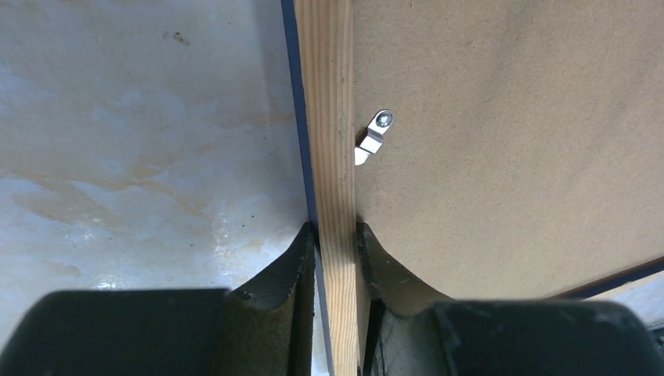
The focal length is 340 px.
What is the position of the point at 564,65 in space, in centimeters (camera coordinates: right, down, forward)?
(9.2, -5.0, 13.6)

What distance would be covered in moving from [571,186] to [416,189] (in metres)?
0.10

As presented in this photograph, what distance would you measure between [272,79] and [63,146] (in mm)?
66

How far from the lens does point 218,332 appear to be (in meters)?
0.03

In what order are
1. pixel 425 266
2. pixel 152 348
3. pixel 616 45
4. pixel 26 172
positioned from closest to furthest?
pixel 152 348
pixel 26 172
pixel 616 45
pixel 425 266

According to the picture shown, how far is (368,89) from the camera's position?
11.8cm

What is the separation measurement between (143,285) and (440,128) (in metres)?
0.14

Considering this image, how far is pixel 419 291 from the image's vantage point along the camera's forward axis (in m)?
0.08

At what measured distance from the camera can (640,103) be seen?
0.16m

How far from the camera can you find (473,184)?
16.3 centimetres

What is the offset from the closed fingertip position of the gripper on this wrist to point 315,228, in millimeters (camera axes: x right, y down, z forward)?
(-9, -2, -7)

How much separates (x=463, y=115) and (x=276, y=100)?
0.07 m

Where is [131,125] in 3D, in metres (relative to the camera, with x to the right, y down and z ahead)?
(-0.063, -0.019, 0.103)

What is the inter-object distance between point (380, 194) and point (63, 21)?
0.387 feet

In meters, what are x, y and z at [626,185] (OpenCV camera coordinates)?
(0.178, -0.002, 0.206)

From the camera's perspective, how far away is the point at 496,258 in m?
0.21

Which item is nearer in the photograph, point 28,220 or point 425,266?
point 28,220

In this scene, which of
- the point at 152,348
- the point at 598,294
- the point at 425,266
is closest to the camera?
the point at 152,348

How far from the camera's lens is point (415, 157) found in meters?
0.14

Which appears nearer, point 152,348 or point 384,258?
point 152,348

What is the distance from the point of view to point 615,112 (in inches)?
6.37

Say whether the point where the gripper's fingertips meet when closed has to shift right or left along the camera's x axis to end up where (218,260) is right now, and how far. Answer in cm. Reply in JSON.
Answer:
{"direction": "left", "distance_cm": 5.2}

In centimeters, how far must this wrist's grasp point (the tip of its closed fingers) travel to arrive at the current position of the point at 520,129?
9.3

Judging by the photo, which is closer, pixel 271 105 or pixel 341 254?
pixel 271 105

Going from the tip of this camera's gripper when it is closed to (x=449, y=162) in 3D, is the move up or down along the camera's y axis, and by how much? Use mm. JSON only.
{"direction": "up", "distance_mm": 31}

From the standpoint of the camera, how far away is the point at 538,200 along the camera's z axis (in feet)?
0.62
